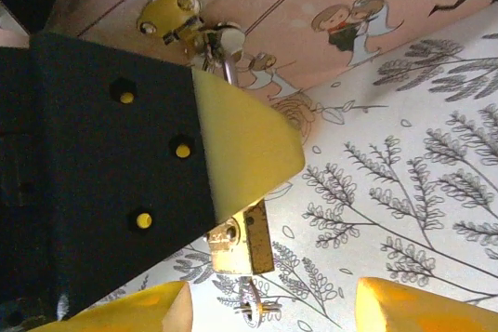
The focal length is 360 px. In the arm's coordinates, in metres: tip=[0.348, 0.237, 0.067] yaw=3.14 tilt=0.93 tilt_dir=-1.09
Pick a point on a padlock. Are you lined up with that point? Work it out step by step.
Padlock: at (241, 244)
Where the gripper would land if lowered vertically: (347, 293)
Error right in the image: about -0.009 m
Error up in the image: about 0.014 m
Image right, in the arm's axes = (cos(yaw), sin(yaw)) = (cos(3.14), sin(3.14)) = (-1.000, 0.002)
Image up, in the arm's axes = (-sin(yaw), cos(yaw)) = (-0.002, -1.000)
Move = error right * image right + error up * image up = -0.009 * (-1.000, 0.002) + 0.014 * (-0.002, -1.000) = (0.009, -0.014) m
New position = tip + move = (0.348, 0.237) + (0.009, -0.014) = (0.357, 0.223) m
Distance to move = sqrt(0.009^2 + (-0.014)^2) = 0.017 m
Lined up (within 0.02 m)? 0.017 < 0.02, so yes
